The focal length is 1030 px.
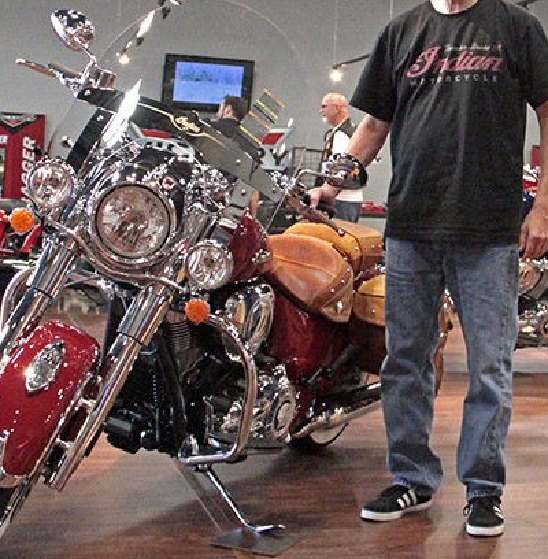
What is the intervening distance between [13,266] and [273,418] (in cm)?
460

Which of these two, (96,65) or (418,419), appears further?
(418,419)

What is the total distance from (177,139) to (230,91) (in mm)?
301

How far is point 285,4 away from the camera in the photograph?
1321 cm

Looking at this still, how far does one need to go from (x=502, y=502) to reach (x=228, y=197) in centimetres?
115

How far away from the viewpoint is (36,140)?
40.6 feet

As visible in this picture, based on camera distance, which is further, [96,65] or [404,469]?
[404,469]

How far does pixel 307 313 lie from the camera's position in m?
2.54

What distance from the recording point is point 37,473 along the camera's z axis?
1921 millimetres

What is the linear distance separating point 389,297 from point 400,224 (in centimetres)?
19

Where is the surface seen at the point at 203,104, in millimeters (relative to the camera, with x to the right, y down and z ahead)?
(-156, -385, 2250)

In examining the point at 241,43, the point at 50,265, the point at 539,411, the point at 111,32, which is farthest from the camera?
the point at 111,32

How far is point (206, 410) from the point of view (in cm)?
229

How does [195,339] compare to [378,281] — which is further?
[378,281]

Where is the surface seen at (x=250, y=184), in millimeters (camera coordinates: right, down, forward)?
(-51, -204, 2193)

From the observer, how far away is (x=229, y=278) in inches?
83.6

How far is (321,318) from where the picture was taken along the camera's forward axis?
259 centimetres

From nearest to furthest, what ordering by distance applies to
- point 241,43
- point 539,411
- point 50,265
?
point 50,265, point 241,43, point 539,411

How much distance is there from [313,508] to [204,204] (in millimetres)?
913

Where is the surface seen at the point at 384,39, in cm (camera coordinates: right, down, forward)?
(27, -60, 254)

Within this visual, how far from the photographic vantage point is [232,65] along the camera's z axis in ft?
7.57

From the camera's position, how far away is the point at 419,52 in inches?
96.5

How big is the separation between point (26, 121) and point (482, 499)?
35.6 ft
